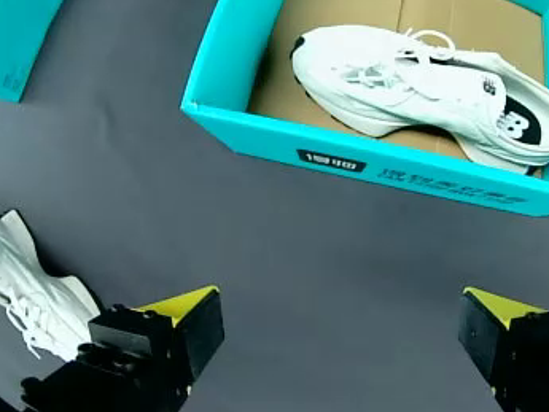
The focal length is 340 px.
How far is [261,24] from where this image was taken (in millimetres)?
315

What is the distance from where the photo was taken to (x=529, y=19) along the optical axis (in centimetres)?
30.0

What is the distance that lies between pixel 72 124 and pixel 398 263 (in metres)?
0.45

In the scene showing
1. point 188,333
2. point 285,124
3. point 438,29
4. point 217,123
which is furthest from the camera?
point 438,29

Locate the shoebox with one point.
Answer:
(398, 171)

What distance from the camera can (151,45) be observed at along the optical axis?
1.252 ft

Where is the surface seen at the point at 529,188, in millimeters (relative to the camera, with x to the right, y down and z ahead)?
(180, -9, 189)

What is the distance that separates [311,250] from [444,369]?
0.21 metres

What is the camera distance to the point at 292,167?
34.8 cm

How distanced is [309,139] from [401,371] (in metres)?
0.28

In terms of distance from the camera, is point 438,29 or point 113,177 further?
point 113,177

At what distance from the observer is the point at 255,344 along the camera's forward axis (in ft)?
1.15

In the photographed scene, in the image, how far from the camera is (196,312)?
0.10 metres

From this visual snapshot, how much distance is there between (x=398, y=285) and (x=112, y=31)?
1.639 feet

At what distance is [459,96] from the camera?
22.8 centimetres

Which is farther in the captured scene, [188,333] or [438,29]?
[438,29]

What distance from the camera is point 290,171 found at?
348 millimetres

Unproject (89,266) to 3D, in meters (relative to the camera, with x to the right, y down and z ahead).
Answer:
(-0.243, 0.082, 0.385)
